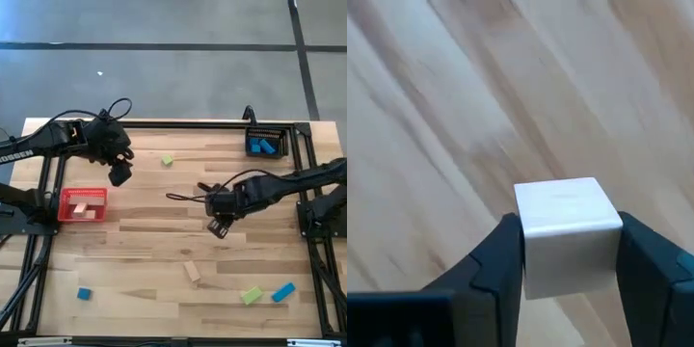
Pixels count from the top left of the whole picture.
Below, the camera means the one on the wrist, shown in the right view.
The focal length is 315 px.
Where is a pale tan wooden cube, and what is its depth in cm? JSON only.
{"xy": [566, 226], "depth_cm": 8.9}
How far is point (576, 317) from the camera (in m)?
0.199
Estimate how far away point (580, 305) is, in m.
0.198
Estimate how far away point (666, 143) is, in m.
0.190
